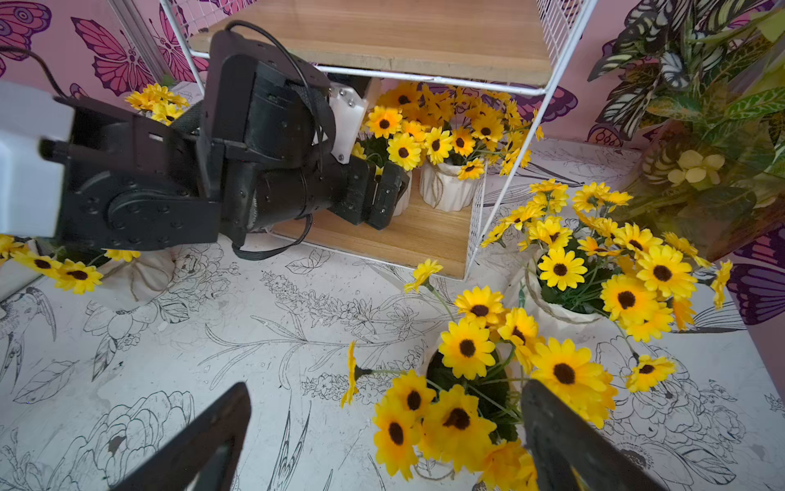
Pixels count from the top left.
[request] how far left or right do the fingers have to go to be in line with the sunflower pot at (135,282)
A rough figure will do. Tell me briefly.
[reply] It comes to 0.31 m to the left.
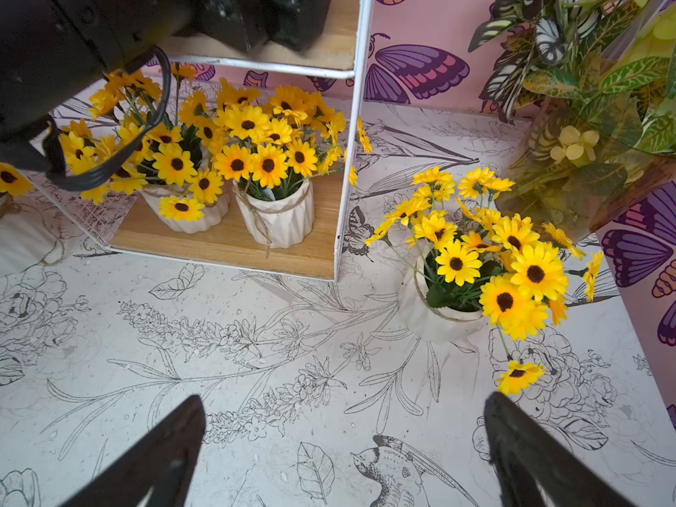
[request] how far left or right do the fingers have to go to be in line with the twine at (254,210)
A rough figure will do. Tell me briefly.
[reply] It comes to 0.10 m to the left.
